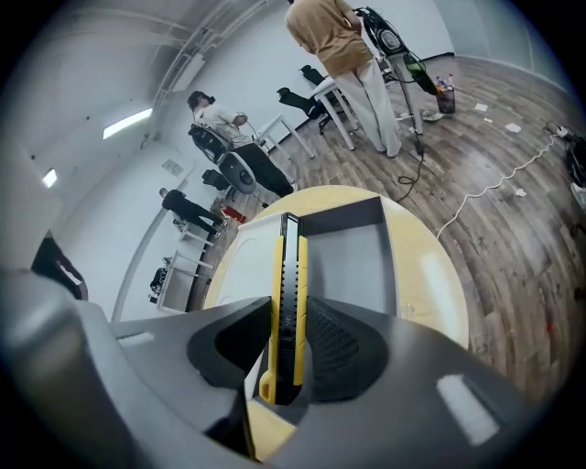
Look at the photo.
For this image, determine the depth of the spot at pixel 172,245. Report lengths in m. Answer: ~2.39 metres.
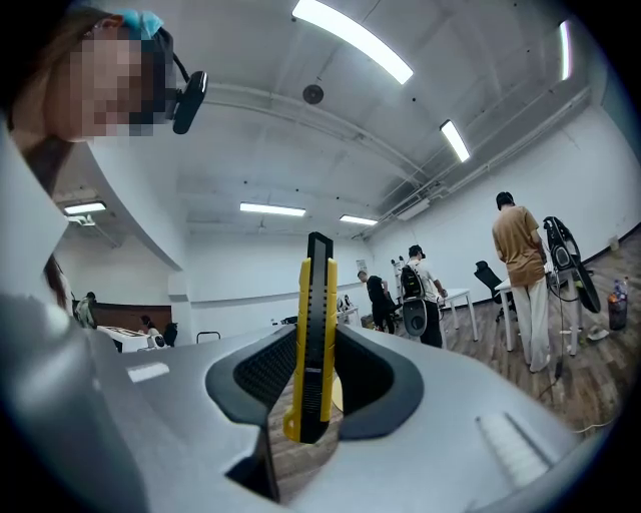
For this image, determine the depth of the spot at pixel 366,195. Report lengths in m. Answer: ~3.41 metres.
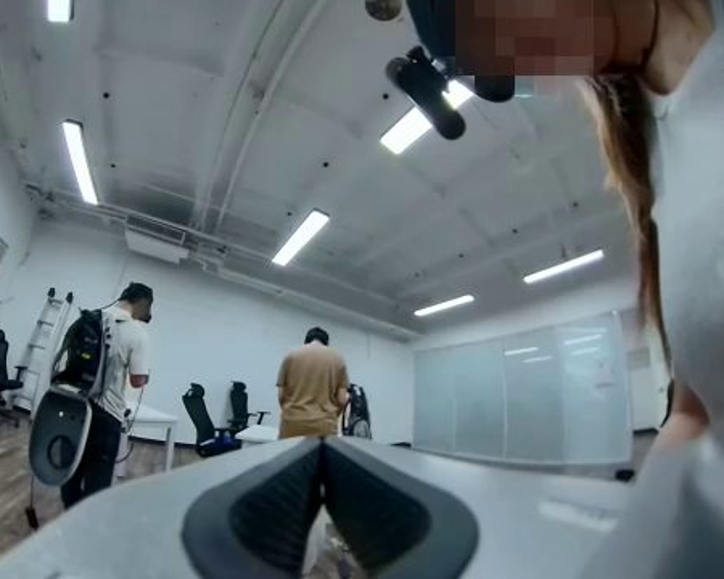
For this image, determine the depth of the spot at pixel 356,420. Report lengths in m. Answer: ~1.33 metres.
